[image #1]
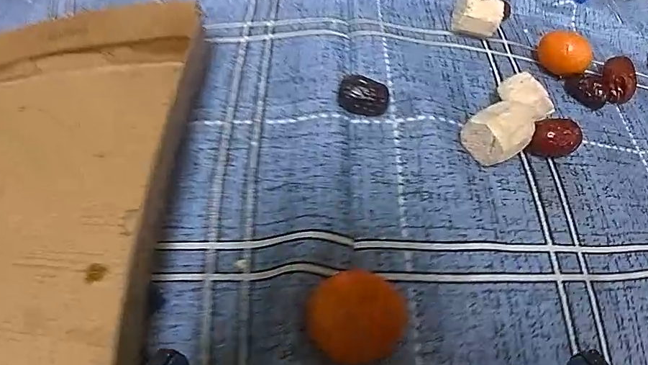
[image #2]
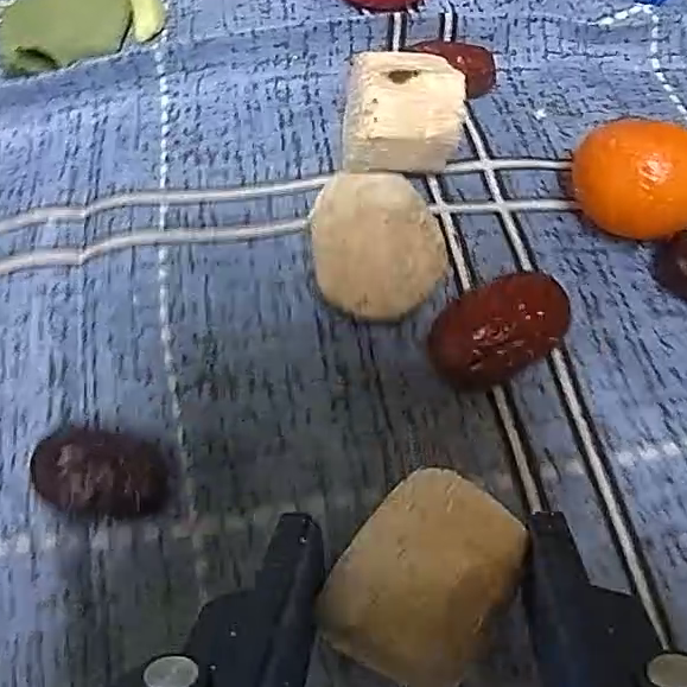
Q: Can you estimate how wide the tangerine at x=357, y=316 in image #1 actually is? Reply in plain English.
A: Measured across, the tangerine at x=357, y=316 in image #1 comes to 37mm.
